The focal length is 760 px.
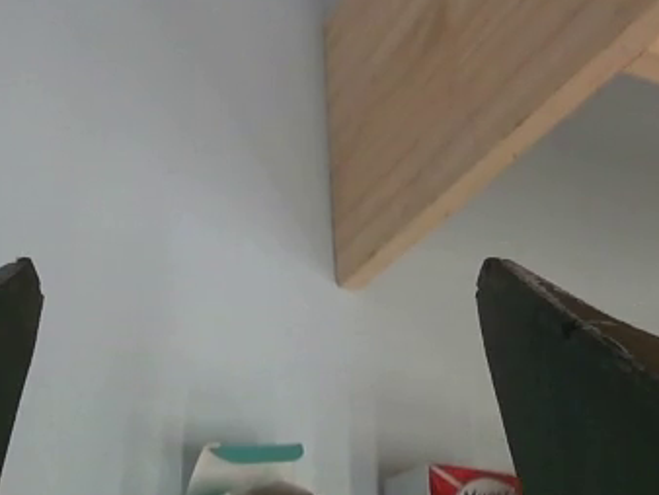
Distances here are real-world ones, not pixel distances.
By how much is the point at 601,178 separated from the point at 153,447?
1.221 ft

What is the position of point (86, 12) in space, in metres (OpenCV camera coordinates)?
(-0.138, -0.133, 0.413)

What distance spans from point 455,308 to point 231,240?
0.137 metres

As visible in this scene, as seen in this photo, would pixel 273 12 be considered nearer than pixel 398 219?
No

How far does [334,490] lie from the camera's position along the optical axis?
0.366 metres

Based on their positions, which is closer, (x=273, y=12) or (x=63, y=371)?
(x=63, y=371)

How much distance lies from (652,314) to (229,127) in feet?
0.983

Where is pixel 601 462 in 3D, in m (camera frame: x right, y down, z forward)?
(0.034, 0.027, 0.101)

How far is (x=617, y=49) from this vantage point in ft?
0.864

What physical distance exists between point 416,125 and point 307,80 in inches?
4.75

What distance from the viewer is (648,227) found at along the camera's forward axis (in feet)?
1.814

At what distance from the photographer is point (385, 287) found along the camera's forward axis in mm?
428

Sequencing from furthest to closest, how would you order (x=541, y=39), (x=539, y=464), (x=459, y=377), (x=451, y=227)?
1. (x=451, y=227)
2. (x=459, y=377)
3. (x=541, y=39)
4. (x=539, y=464)

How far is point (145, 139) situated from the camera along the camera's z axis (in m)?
0.397

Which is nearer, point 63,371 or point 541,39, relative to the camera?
point 541,39

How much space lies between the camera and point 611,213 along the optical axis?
54.1 cm

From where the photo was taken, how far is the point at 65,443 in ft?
1.044

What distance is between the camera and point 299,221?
0.421 metres

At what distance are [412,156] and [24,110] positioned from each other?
0.643 ft

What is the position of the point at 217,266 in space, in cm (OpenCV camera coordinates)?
(-5.7, 0.9, 38.6)

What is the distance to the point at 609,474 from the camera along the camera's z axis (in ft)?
0.325

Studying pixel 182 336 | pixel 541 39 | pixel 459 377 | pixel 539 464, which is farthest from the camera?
pixel 459 377
